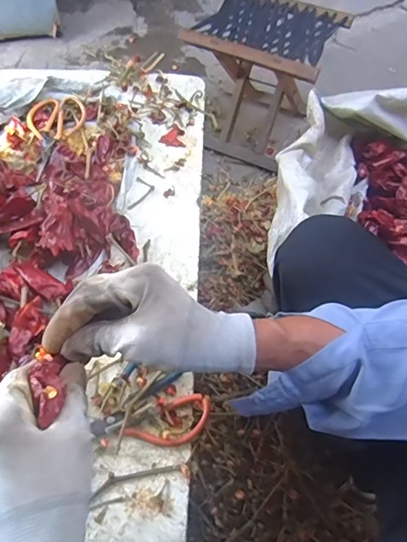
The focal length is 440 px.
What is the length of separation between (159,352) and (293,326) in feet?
0.36

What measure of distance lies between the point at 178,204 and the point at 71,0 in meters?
1.30

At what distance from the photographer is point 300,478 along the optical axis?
2.118ft

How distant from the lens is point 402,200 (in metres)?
0.76

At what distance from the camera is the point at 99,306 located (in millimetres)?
332

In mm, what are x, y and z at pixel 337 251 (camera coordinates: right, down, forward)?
(130, -19, 425)

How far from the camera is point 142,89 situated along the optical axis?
795mm

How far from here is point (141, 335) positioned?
0.32m

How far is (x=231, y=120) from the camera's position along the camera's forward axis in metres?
1.12

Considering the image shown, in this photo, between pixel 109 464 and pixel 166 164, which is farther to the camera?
pixel 166 164

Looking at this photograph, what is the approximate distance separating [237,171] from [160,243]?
527mm

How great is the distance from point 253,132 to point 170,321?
0.95m

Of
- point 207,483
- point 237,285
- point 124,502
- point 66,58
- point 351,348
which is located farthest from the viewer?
point 66,58

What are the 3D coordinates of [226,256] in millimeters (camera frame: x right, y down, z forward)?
(51, -33, 957)

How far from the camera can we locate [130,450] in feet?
1.64

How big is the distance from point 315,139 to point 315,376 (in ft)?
1.62

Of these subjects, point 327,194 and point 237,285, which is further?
point 237,285

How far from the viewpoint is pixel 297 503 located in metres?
0.64

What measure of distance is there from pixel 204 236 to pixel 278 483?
0.53 m

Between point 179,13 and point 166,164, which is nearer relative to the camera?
point 166,164

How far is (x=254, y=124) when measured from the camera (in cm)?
122.3

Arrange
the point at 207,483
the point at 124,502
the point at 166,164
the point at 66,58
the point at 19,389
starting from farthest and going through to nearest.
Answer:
the point at 66,58 > the point at 166,164 > the point at 207,483 > the point at 124,502 > the point at 19,389

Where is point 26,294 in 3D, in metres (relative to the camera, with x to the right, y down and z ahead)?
(-0.222, 0.029, 0.563)
